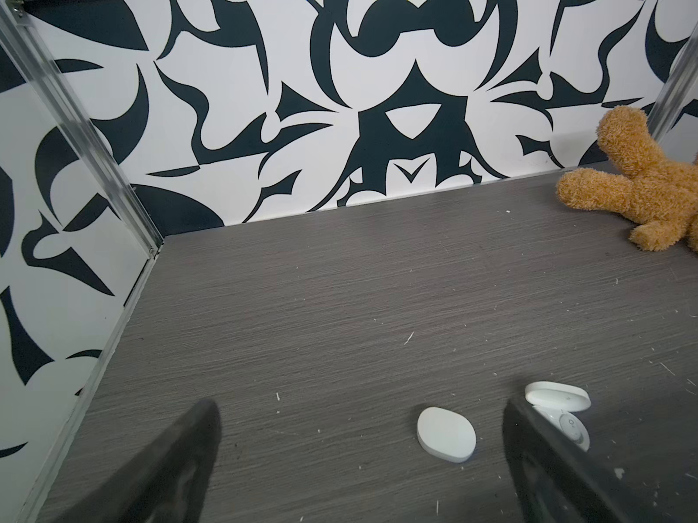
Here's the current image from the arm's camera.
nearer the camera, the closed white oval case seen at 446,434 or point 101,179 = the closed white oval case seen at 446,434
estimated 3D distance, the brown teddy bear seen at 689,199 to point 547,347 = 370 millimeters
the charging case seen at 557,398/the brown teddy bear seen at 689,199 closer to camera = the charging case
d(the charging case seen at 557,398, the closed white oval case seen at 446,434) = 125 millimeters
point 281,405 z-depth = 372 millimeters
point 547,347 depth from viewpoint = 388 millimeters
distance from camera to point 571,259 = 488 millimeters
